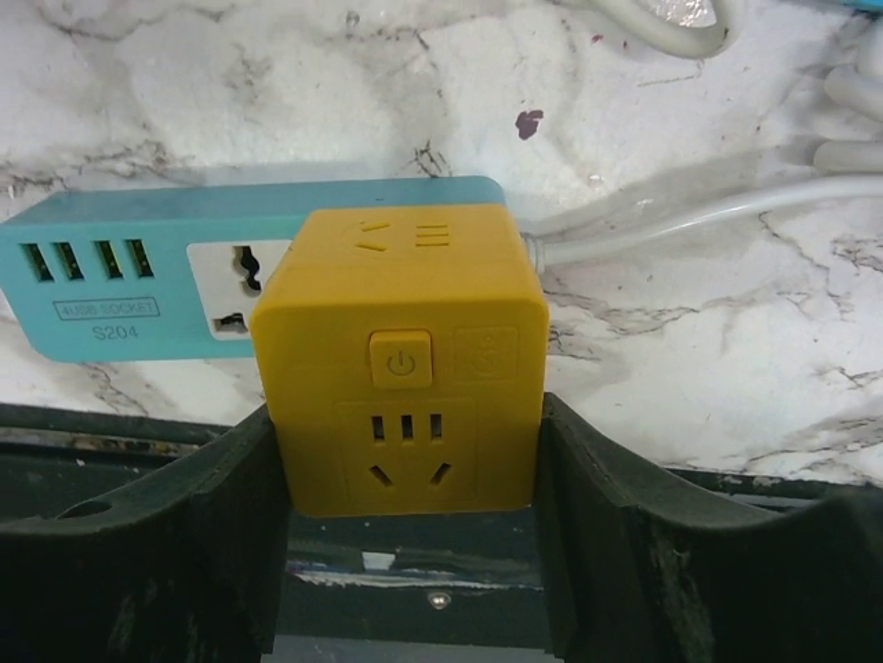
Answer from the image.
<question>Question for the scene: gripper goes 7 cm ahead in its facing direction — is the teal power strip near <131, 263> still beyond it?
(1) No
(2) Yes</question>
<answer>1</answer>
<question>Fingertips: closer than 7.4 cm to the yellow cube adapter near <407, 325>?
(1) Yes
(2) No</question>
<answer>1</answer>
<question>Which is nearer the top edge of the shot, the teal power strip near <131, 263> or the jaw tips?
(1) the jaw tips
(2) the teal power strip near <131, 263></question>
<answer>2</answer>
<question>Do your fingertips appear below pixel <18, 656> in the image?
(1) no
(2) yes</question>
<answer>1</answer>
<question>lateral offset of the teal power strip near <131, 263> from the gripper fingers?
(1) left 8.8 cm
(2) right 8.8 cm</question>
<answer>1</answer>
